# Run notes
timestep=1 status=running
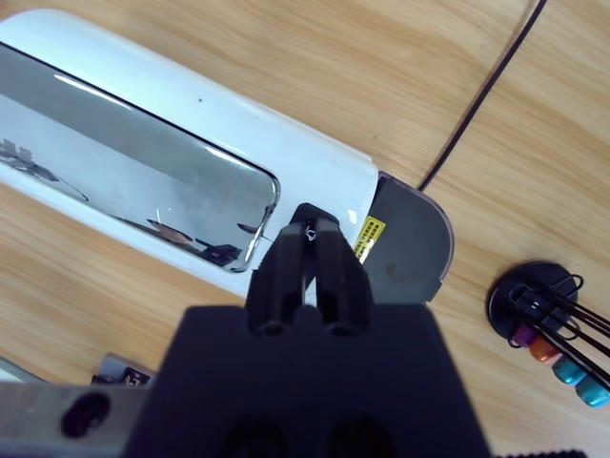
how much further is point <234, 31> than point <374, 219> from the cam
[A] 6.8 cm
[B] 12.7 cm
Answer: [B] 12.7 cm
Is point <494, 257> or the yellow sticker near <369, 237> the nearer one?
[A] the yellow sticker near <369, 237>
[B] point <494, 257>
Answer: [A] the yellow sticker near <369, 237>
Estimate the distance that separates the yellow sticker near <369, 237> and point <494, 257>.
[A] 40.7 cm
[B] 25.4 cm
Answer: [B] 25.4 cm
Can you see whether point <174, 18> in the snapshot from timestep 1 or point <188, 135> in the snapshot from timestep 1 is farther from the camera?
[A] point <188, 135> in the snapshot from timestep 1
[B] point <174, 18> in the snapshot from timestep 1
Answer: [B] point <174, 18> in the snapshot from timestep 1
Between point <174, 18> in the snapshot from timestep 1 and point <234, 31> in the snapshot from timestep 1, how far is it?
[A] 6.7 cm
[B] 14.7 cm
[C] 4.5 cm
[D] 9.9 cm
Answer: [A] 6.7 cm
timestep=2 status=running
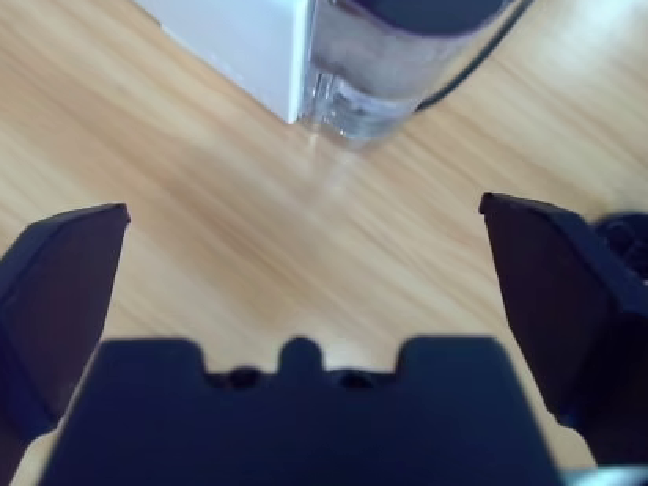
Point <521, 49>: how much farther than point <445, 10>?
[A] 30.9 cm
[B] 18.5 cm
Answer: [B] 18.5 cm
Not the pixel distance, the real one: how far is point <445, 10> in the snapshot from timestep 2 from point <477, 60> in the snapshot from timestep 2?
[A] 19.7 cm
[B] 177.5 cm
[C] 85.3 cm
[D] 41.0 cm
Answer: [A] 19.7 cm
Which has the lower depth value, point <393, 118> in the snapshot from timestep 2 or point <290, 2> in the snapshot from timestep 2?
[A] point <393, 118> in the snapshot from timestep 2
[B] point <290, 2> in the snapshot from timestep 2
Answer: [B] point <290, 2> in the snapshot from timestep 2
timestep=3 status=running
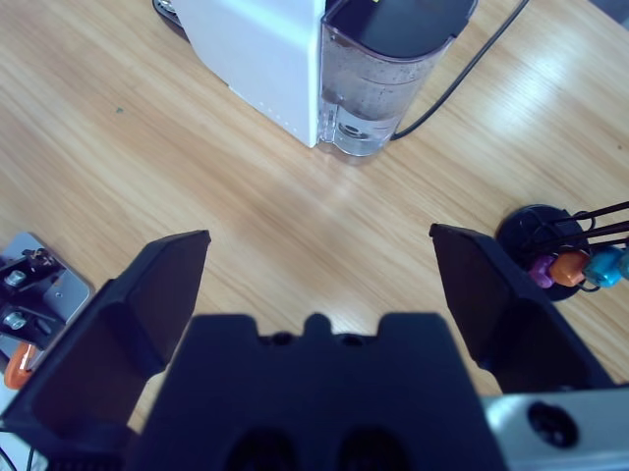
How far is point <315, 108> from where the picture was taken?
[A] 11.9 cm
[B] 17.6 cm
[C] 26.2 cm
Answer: [C] 26.2 cm
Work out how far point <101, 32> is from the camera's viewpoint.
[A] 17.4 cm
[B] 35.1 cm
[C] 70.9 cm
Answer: [B] 35.1 cm
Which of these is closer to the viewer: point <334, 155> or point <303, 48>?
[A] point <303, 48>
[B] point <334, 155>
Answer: [A] point <303, 48>
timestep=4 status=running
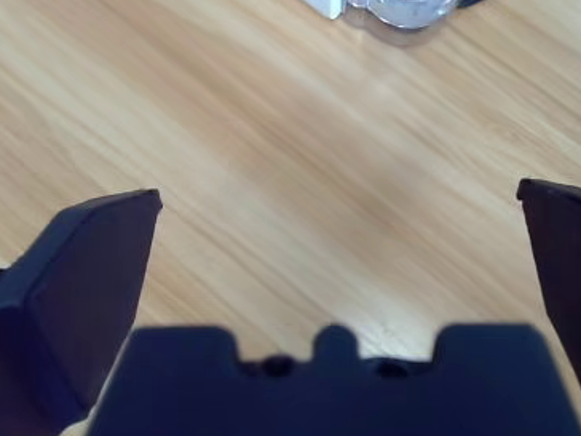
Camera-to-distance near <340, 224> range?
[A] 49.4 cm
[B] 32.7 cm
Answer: [B] 32.7 cm
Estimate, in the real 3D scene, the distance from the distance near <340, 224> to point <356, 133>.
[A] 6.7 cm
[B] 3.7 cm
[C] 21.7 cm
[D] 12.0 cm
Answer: [A] 6.7 cm
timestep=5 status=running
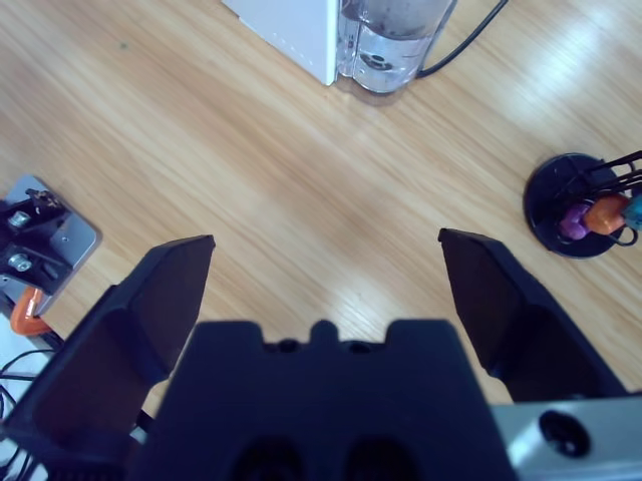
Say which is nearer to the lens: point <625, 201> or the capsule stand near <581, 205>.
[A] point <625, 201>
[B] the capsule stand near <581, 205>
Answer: [A] point <625, 201>
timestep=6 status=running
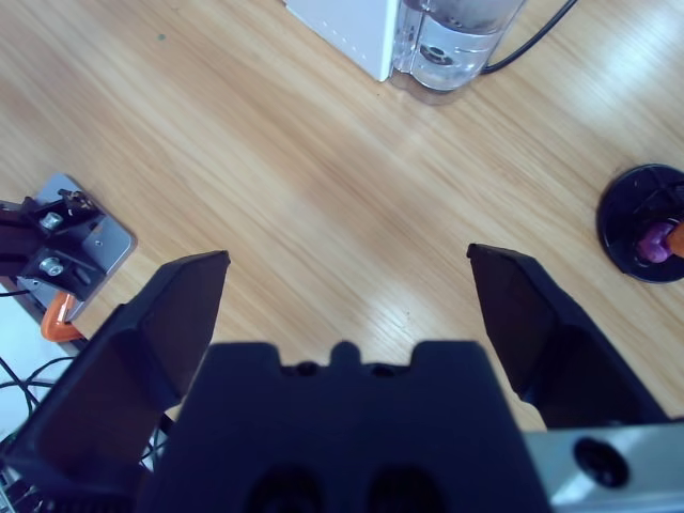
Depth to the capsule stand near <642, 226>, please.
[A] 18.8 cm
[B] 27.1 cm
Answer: [B] 27.1 cm
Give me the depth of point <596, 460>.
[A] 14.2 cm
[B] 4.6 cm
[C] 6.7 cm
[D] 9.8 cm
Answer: [B] 4.6 cm
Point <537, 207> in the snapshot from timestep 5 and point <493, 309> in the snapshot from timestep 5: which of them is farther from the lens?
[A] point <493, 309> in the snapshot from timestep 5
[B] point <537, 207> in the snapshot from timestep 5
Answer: [B] point <537, 207> in the snapshot from timestep 5
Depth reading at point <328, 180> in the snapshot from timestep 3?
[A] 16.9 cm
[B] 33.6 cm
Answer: [B] 33.6 cm
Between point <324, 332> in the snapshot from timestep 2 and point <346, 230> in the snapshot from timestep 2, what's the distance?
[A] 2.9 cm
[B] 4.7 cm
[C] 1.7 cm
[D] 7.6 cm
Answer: [D] 7.6 cm
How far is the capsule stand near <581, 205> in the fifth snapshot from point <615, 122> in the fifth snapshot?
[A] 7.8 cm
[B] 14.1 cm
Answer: [B] 14.1 cm
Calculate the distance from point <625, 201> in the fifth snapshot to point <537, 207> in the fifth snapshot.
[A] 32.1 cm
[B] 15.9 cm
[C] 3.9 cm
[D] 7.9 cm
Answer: [D] 7.9 cm
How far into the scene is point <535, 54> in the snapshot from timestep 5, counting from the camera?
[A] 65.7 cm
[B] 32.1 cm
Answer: [B] 32.1 cm
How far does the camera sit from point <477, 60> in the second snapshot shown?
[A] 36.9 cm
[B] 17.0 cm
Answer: [A] 36.9 cm
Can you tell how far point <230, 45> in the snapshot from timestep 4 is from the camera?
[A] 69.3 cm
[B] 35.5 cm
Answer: [B] 35.5 cm
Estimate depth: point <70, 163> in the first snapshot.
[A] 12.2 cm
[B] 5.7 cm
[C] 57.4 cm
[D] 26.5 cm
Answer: [A] 12.2 cm
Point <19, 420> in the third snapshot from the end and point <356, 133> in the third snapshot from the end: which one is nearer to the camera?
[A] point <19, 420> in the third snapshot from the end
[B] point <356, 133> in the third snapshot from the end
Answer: [A] point <19, 420> in the third snapshot from the end
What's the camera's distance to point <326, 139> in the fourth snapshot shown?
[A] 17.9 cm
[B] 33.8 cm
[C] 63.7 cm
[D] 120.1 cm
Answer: [B] 33.8 cm
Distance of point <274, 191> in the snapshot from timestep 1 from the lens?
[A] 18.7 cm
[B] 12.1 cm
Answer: [B] 12.1 cm
